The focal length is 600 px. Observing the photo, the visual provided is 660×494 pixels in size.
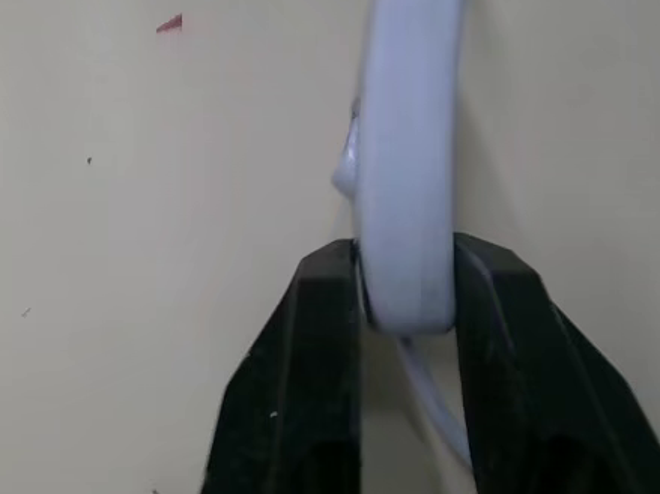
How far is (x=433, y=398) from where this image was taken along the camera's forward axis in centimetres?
9.8

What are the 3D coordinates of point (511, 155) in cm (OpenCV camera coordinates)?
(3.7, -1.9, 11.8)

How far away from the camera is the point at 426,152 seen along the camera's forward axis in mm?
85

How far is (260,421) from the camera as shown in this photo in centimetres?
6.6

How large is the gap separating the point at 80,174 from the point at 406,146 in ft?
0.24

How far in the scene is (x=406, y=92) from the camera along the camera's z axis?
0.280 feet

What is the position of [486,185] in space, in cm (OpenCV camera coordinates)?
(3.1, -1.2, 11.7)

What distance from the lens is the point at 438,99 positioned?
0.281 feet

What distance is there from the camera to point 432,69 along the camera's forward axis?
0.09 meters

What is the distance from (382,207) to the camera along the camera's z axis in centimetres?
8.5

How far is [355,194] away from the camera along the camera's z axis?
0.298 ft

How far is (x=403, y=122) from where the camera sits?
85 mm

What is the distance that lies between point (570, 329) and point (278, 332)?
36 millimetres

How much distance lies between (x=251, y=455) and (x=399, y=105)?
0.05 meters

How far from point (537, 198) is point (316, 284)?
0.193 feet

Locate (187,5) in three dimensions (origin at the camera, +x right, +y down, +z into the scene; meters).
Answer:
(-0.032, -0.055, 0.131)
